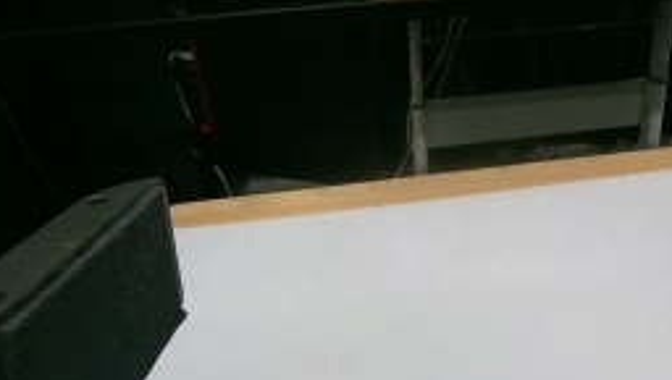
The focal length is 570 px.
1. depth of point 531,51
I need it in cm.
209.2 cm
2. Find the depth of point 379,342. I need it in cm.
30.2 cm
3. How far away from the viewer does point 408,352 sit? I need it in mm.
289 mm
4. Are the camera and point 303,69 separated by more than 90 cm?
yes
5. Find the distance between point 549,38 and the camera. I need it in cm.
207.0 cm
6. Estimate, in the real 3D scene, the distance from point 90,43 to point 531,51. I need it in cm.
154.0 cm
